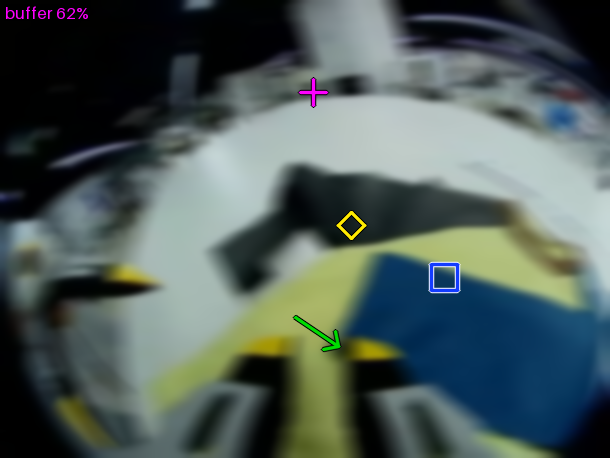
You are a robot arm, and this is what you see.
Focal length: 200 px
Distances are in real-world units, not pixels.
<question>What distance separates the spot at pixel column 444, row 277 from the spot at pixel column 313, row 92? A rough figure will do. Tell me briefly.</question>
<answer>Approximately 3469 mm.</answer>
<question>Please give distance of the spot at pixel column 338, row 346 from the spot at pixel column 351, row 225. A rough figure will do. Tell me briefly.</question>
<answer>Looks like 105 mm.</answer>
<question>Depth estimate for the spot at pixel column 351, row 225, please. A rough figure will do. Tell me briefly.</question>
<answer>Around 179 mm.</answer>
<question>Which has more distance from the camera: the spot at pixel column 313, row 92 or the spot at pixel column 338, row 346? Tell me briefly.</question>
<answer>Probably the spot at pixel column 313, row 92.</answer>
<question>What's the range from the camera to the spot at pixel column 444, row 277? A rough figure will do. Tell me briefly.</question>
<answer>128 mm or so.</answer>
